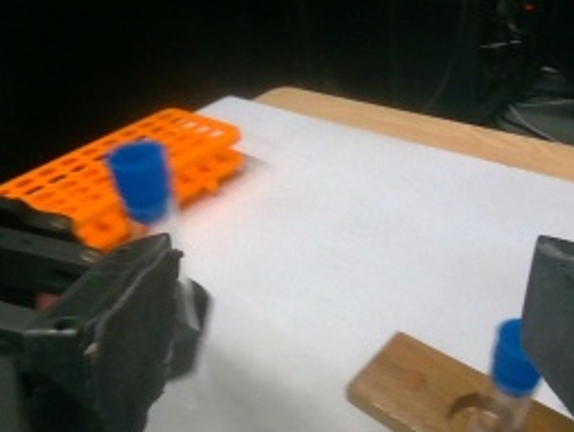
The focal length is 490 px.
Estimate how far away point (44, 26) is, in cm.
100.0
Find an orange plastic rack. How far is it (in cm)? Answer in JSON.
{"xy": [66, 188], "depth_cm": 42.4}
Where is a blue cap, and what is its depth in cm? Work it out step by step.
Location: (514, 374)
Opposite edges: (498, 328), (522, 394)
Size in pixels = √((522 - 498)² + (394 - 328)²) = 70 px
Real size ≈ 2.1 cm
Depth = focal length × real size / size in pixels = 490 × 2.1 / 70 = 14.7 cm
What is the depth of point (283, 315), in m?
0.333
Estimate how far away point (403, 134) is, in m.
0.549
